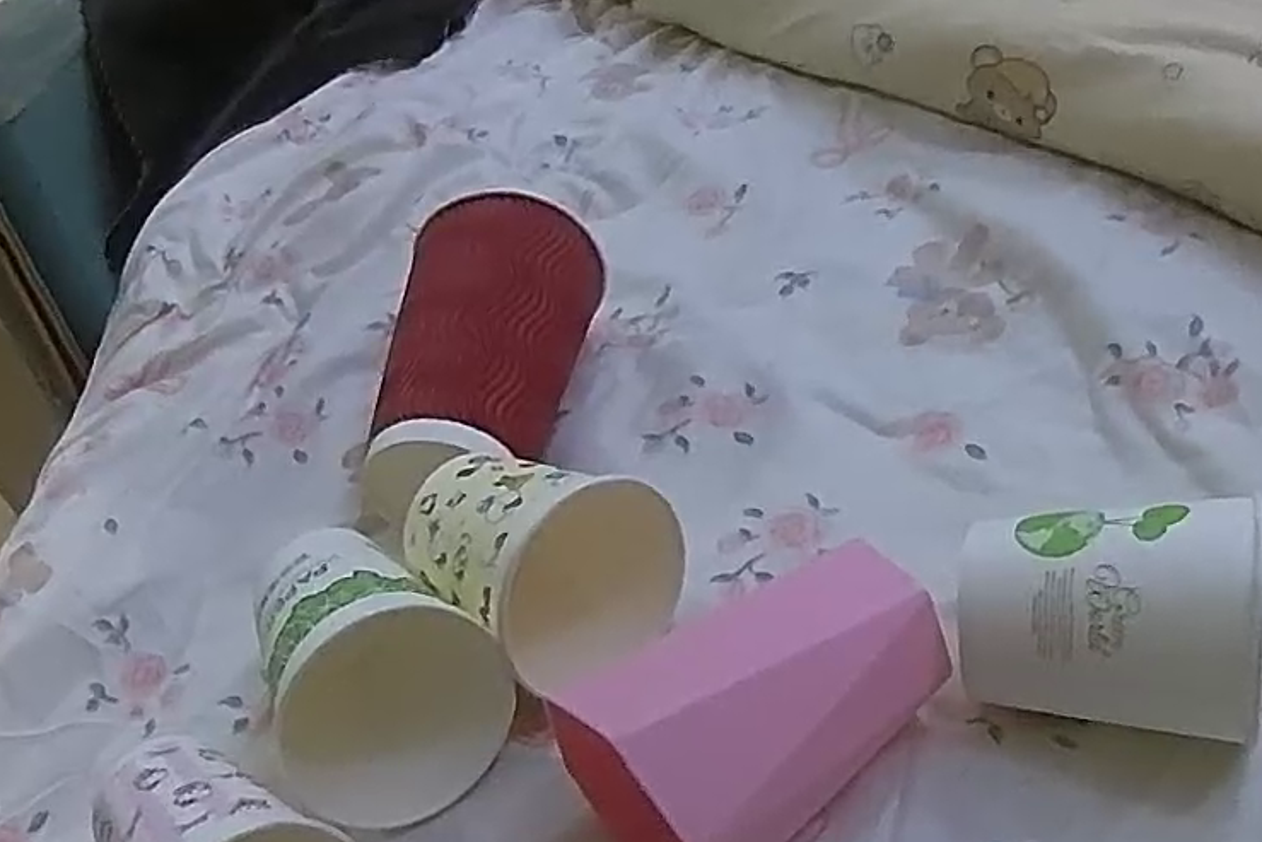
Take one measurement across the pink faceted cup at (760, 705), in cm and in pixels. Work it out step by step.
True span ≈ 6.1 cm
Edges: (710, 606), (817, 816)
Span in the image = √((817 - 710)² + (816 - 606)²) = 236 px
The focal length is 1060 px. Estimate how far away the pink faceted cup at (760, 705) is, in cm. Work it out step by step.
Distance from the camera = focal length · true span / span in the image = 1060 · 6.1 / 236 = 27.4 cm
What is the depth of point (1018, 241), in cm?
44.0
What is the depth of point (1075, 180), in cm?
46.8
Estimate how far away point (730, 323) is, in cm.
45.1
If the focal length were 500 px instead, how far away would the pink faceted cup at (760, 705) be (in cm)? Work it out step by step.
Distance from the camera = focal length · true span / span in the image = 500 · 6.1 / 236 = 12.9 cm
